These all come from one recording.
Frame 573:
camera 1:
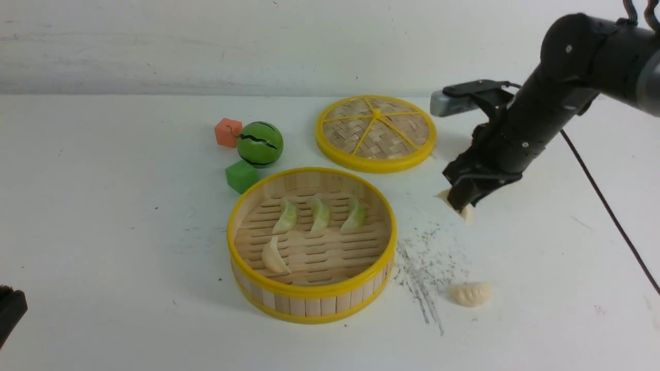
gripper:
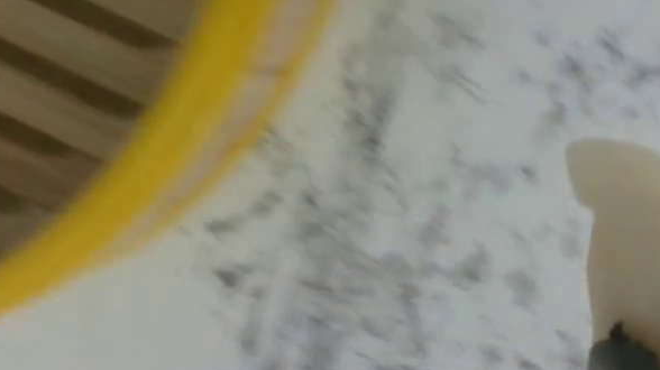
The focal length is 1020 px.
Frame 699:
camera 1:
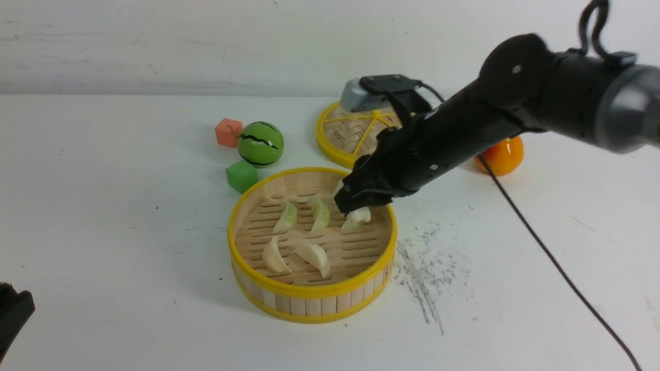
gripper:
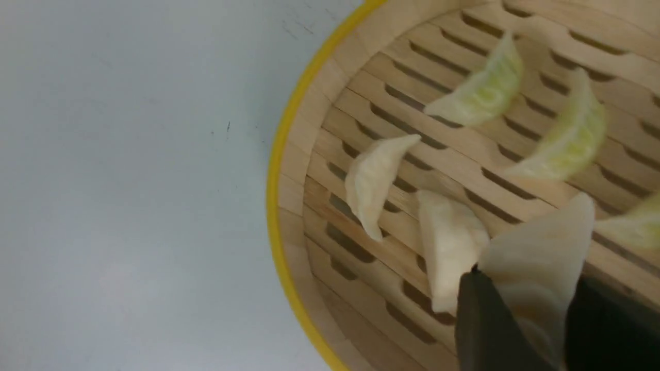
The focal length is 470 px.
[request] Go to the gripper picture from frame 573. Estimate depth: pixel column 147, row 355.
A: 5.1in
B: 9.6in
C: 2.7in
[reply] B
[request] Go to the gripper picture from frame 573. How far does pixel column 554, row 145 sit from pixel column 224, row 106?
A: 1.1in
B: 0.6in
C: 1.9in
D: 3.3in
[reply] D
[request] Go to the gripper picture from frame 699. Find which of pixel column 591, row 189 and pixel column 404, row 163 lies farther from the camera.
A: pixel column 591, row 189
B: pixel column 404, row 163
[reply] B
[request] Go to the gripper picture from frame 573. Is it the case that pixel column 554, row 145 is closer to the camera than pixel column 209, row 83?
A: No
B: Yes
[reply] A
